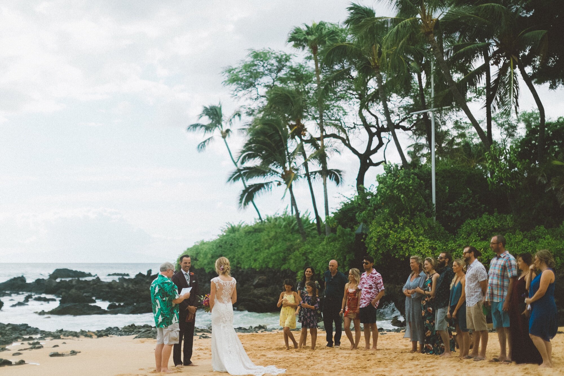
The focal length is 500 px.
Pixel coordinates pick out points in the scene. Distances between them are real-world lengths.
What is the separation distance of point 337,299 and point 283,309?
1155 millimetres

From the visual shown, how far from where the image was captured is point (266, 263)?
26.3 metres

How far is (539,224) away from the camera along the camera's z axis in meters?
17.2

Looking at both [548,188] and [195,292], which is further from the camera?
[548,188]

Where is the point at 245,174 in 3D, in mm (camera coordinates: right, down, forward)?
(-2091, -769, 28516)

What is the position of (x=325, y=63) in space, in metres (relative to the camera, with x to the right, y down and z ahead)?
(1.92, -5.46, 21.92)

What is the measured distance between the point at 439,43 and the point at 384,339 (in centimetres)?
1288

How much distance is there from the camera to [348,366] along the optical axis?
760cm

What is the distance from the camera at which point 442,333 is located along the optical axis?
7871mm

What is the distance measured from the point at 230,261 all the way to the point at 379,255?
14.3 meters

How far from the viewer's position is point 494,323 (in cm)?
721

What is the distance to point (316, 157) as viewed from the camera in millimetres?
25438

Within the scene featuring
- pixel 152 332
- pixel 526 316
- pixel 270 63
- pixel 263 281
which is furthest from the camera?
pixel 270 63

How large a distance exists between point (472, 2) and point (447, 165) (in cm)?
645

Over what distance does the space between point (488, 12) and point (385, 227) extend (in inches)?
317

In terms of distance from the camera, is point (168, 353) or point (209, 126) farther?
point (209, 126)

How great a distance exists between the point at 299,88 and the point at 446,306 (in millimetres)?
24489

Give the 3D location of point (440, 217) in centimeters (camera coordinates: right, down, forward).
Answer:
(623, 117, 1966)

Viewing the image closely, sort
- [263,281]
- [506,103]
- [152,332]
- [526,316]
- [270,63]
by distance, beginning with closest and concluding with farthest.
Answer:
[526,316] → [152,332] → [506,103] → [263,281] → [270,63]

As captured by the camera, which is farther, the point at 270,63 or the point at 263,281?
the point at 270,63

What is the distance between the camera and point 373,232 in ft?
59.7

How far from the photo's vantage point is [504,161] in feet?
57.7

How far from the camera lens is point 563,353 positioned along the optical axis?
790 cm
